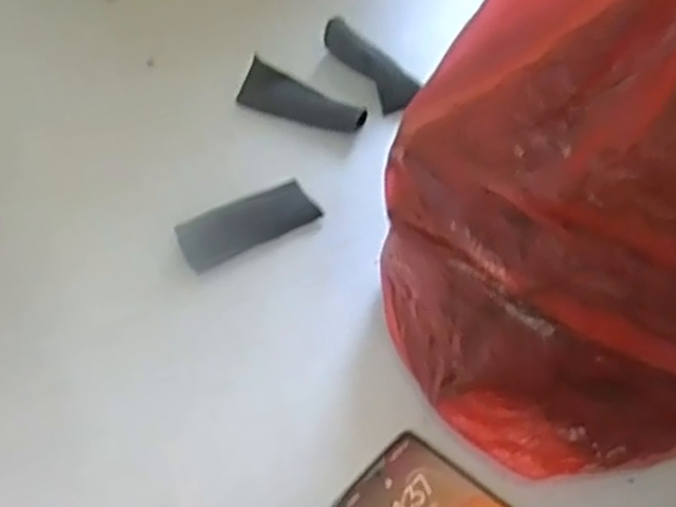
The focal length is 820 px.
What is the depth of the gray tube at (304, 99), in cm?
66.7
